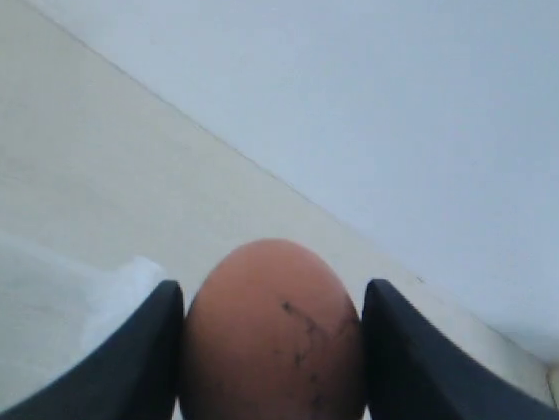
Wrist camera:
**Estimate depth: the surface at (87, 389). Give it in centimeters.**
Roughly 7.5 centimeters

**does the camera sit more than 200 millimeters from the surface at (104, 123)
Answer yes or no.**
Yes

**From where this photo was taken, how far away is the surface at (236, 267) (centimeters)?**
Roughly 10.9 centimeters

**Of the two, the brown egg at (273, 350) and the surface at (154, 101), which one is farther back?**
The surface at (154, 101)

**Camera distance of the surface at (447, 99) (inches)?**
Roughly 19.4 inches

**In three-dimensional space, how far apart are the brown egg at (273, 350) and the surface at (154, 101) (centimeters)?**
Roughly 44.3 centimeters

